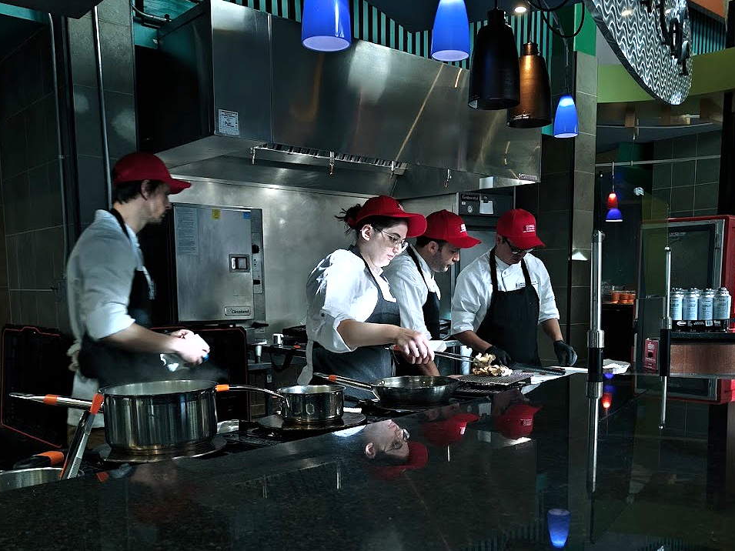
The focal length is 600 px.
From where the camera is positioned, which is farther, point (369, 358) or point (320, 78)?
point (320, 78)

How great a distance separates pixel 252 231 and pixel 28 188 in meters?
1.25

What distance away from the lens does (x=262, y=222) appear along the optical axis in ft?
13.0

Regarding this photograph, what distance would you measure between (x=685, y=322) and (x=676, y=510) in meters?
3.79

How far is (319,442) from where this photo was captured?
104 centimetres

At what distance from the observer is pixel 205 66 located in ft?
9.52

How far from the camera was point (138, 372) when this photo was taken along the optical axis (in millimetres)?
2799

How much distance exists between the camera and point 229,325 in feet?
11.8

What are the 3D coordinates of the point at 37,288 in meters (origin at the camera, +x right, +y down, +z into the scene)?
(-1.86, 0.08, 3.45)

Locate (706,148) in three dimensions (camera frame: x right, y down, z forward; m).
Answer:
(4.81, -1.81, 8.49)

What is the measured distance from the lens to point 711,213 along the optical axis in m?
8.54

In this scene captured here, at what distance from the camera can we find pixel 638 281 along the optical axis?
3258mm

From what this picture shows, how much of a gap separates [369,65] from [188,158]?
3.82 feet

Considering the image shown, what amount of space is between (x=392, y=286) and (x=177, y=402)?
1.90 metres

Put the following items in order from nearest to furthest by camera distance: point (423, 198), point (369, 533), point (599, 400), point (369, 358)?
point (369, 533), point (599, 400), point (369, 358), point (423, 198)

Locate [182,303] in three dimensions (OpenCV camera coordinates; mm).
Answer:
(-1033, 156, 3390)

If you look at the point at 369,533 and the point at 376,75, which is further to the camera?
the point at 376,75

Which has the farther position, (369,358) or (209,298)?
(209,298)

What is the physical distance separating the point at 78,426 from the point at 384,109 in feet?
9.35

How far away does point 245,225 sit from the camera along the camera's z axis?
12.2ft

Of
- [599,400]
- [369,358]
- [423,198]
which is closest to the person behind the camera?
[599,400]

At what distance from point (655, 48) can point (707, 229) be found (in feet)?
12.7

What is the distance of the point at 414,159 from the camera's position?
3.76m
